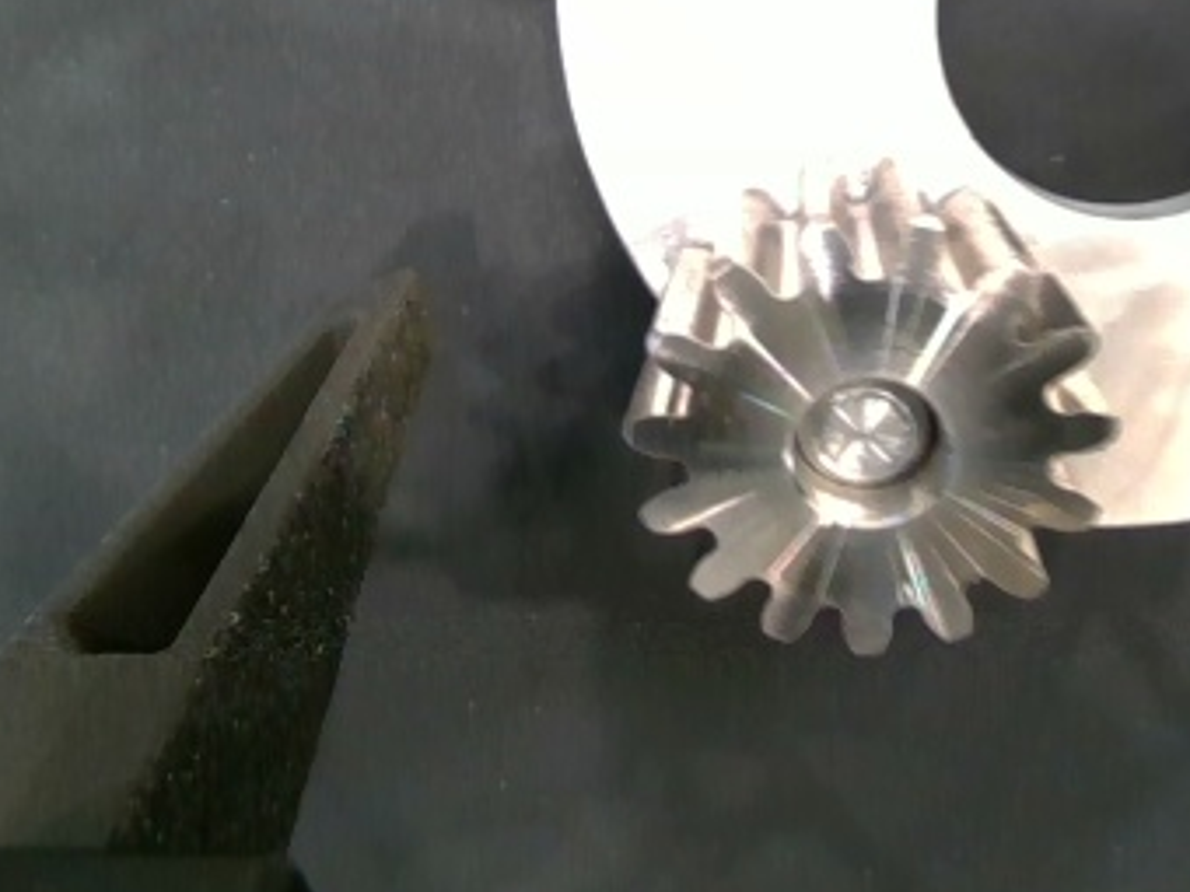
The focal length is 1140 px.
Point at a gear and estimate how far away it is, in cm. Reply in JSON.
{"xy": [862, 397], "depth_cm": 10.6}
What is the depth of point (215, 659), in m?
0.077
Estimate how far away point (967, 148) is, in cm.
14.0
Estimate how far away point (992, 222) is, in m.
0.108
